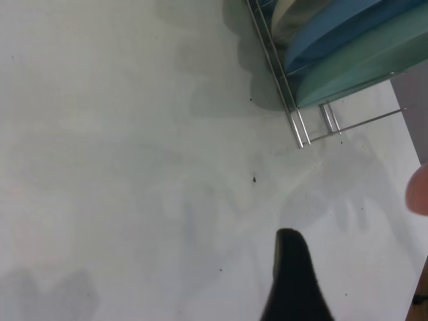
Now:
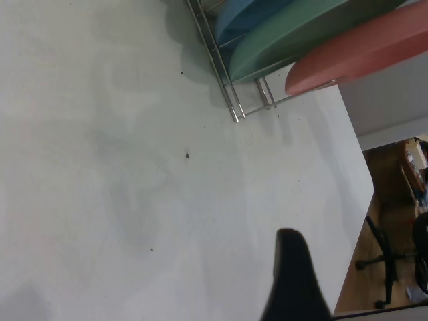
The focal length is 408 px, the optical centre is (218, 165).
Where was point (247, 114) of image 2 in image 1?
[311, 140]
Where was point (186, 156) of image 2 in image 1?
[253, 180]
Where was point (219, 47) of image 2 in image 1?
[287, 75]
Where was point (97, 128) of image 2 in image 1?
[175, 152]
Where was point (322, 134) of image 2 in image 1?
[386, 163]
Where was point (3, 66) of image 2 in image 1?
[99, 94]
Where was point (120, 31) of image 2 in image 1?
[197, 61]
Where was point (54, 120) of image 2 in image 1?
[139, 143]
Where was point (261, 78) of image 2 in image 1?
[326, 105]
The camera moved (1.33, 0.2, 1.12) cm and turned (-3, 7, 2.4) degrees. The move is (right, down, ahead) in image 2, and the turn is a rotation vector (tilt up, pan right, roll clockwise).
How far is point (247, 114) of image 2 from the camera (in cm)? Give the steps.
In image 1: (311, 140)
Lens distortion: small
Corrected for the turn = (311, 140) rotated by (3, -7, -2.4) degrees = (259, 116)
Parallax in x = 259 - 247 = 12 px
Pixels from centre = 259 - 218 = 41 px
Depth = (focal length × move right - pixels from centre × move ahead) / parallax = (408 × 1.33 - 41 × 1.12) / 12 = (542.64 - 45.92) / 12 = 496.72 / 12 = 41.4 cm
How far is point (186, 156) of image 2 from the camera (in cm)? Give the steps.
In image 1: (253, 180)
Lens distortion: small
Corrected for the turn = (253, 180) rotated by (3, -7, -2.4) degrees = (203, 158)
Parallax in x = 203 - 186 = 17 px
Pixels from centre = 203 - 218 = -15 px
Depth = (focal length × move right - pixels from centre × move ahead) / parallax = (408 × 1.33 - (-15) × 1.12) / 17 = (542.64 - (-16.8)) / 17 = 559.44 / 17 = 32.9 cm
